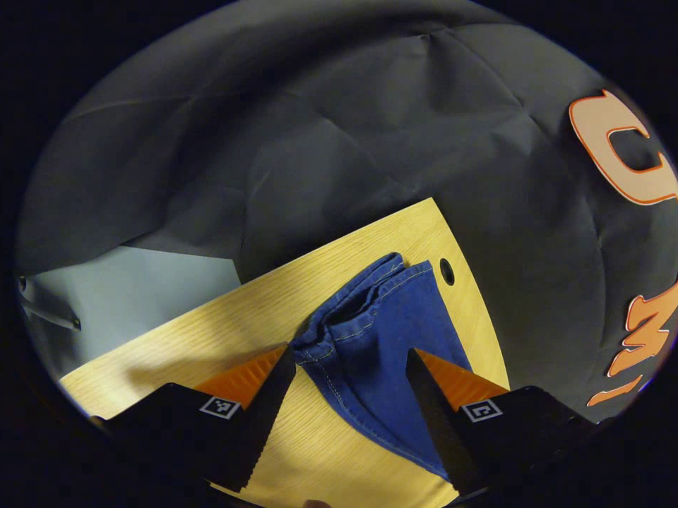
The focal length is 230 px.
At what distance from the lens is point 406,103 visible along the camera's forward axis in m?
0.335

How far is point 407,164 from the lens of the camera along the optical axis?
442 mm

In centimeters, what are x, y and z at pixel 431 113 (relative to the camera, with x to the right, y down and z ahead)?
(17.6, -31.8, 33.7)

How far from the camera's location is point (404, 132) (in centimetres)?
38.9

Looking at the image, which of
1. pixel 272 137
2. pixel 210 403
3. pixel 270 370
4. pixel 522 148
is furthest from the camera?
pixel 272 137

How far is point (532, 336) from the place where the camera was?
0.403 m

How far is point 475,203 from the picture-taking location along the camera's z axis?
404 mm

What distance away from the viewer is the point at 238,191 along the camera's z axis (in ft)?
1.846

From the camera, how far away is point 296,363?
5.78 inches

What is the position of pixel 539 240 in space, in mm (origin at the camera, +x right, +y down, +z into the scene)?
(409, -35, 326)

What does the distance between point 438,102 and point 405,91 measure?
7.0 cm

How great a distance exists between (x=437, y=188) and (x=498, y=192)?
13.8 centimetres

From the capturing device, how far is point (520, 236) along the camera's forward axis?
35.4 cm

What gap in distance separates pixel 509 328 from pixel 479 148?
0.516 metres

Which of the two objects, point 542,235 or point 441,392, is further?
point 542,235

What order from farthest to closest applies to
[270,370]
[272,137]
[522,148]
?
[272,137] > [522,148] > [270,370]

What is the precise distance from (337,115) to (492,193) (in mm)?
369

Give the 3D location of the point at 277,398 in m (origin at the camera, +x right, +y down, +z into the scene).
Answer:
(-0.038, 0.095, 0.103)

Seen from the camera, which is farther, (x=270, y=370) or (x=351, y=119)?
(x=351, y=119)

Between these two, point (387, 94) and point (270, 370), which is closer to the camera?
point (270, 370)

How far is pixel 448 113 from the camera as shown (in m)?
0.324

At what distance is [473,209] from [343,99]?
0.371 meters

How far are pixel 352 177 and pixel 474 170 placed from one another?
0.903 ft
